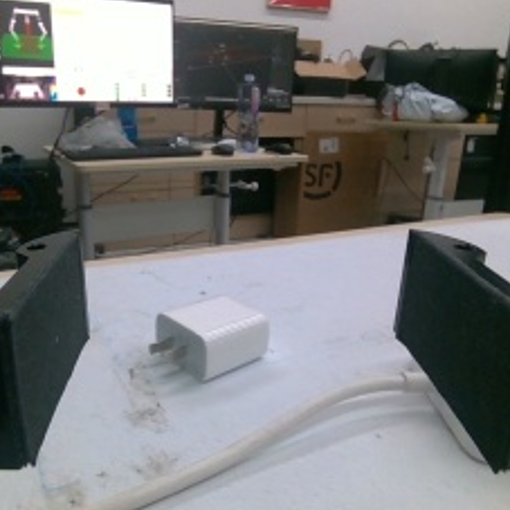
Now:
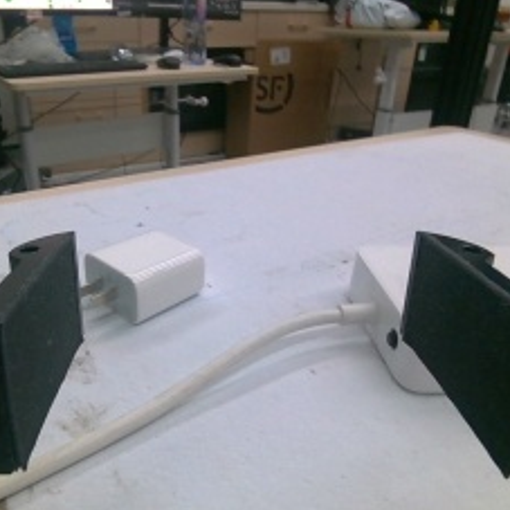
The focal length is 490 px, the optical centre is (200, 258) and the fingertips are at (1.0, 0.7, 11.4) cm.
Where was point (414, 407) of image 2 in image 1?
[485, 477]
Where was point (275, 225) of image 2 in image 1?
[333, 298]
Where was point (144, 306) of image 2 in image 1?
[212, 365]
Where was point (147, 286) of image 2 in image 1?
[215, 345]
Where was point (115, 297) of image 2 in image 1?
[184, 355]
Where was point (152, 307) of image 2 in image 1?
[219, 366]
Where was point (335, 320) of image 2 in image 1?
[399, 387]
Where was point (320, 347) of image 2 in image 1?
[385, 413]
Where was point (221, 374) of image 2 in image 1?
[288, 431]
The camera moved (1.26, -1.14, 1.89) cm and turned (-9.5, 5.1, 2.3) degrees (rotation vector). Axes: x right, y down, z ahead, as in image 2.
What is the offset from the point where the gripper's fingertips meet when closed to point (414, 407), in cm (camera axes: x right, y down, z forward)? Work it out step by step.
Same point in image 1: (485, 477)
Lens distortion: small
Corrected for the turn = (485, 477) rotated by (9.5, -5.1, -2.3) degrees = (422, 369)
Shift in y = 369 − 407 = -38 px
Pixels from centre = 369 − 258 = 111 px
Depth = (focal length × move down − pixels from centre × move ahead) ÷ shift = (490 × (-1.14) − 111 × 1.89) ÷ (-38) = (-558.6 − 209.79) ÷ (-38) = -768.39 ÷ (-38) = 20.2 cm
Right of the camera = (x − centre x) × depth ÷ focal length = (414 − 200) × 20.2 ÷ 490 = 8.8 cm
Down from the camera = (y − centre y) × depth ÷ focal length = (407 − 258) × 20.2 ÷ 490 = 6.1 cm
Offset = (right, down, depth) − fingertips = (8.8, 6.1, 20.2) − (1.0, 0.7, 11.4) = (7.8, 5.4, 8.8) cm
Between the fingers? no
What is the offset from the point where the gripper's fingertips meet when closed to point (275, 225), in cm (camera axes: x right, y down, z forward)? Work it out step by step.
Same point in image 1: (333, 298)
Lens distortion: small
Corrected for the turn = (333, 298) rotated by (9.5, -5.1, -2.3) degrees = (287, 212)
Shift in y = 212 − 225 = -13 px
Pixels from centre = 212 − 258 = -46 px
Depth = (focal length × move down − pixels from centre × move ahead) ÷ shift = (490 × (-1.14) − (-46) × 1.89) ÷ (-13) = (-558.6 − (-86.94)) ÷ (-13) = -471.66 ÷ (-13) = 36.3 cm
Right of the camera = (x − centre x) × depth ÷ focal length = (275 − 200) × 36.3 ÷ 490 = 5.6 cm
Down from the camera = (y − centre y) × depth ÷ focal length = (225 − 258) × 36.3 ÷ 490 = -2.4 cm
Offset = (right, down, depth) − fingertips = (5.6, -2.4, 36.3) − (1.0, 0.7, 11.4) = (4.6, -3.1, 24.9) cm
Between the fingers? no
